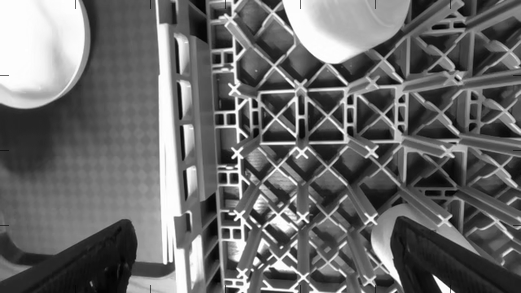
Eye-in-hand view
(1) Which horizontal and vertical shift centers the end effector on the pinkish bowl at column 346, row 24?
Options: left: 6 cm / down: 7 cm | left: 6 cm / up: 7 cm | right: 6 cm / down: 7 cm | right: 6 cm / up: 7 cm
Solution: right: 6 cm / up: 7 cm
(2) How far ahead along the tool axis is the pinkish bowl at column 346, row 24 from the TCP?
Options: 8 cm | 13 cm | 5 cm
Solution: 13 cm
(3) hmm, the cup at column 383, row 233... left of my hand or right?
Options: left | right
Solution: right
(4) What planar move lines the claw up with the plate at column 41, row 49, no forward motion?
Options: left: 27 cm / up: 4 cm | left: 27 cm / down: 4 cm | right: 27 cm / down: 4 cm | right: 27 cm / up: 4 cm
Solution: left: 27 cm / up: 4 cm
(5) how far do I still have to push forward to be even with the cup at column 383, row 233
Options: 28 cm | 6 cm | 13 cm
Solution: 13 cm
